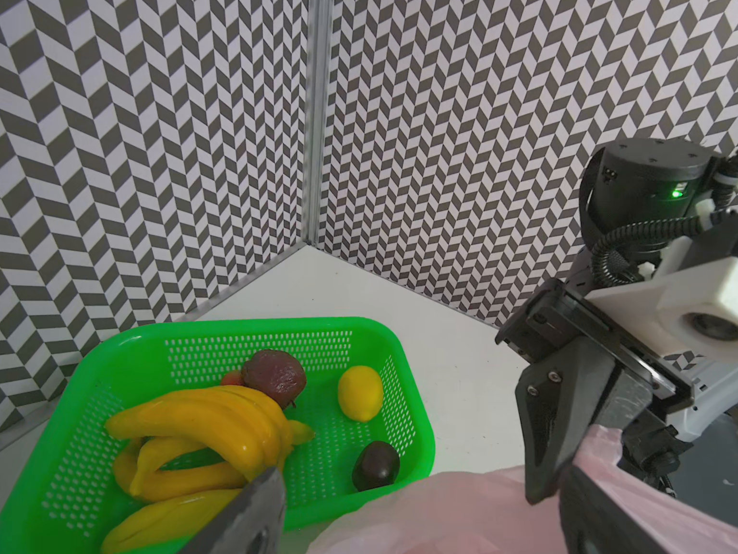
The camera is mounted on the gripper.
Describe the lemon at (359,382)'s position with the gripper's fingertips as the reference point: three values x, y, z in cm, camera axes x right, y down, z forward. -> (-7.9, 6.6, 37.6)
